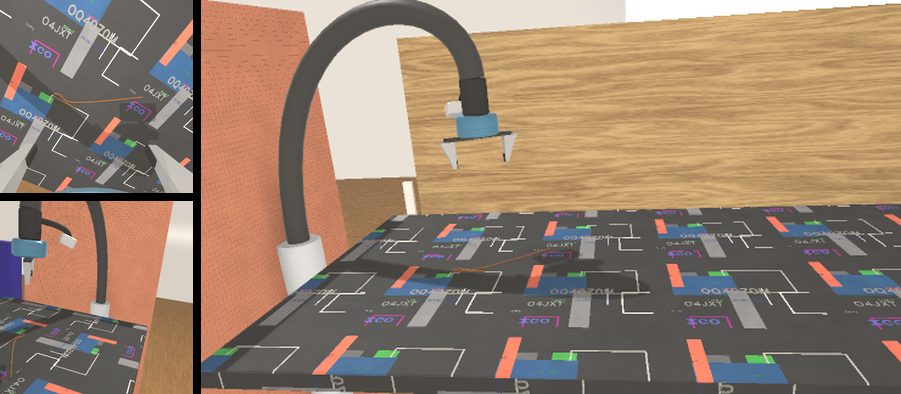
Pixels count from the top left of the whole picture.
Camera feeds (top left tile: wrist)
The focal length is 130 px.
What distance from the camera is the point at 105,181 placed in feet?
1.328

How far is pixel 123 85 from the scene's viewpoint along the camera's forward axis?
11.46 inches

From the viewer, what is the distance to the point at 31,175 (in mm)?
385

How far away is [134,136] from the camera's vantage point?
0.345 metres

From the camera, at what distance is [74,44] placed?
10.03 inches

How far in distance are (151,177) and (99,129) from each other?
23.7 centimetres

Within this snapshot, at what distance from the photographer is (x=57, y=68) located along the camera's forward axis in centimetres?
27.0

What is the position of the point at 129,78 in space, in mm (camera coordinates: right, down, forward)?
(71, -40, 285)

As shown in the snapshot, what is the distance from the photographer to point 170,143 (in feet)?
1.170

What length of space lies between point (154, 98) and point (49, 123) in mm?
259

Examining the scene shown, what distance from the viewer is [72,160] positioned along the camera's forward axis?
14.47 inches

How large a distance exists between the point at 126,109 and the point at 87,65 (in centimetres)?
14.0

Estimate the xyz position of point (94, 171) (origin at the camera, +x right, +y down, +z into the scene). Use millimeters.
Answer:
(-5, 222, 386)

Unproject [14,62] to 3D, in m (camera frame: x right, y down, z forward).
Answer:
(-0.171, -0.071, 0.262)

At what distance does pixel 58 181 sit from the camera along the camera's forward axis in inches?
15.66
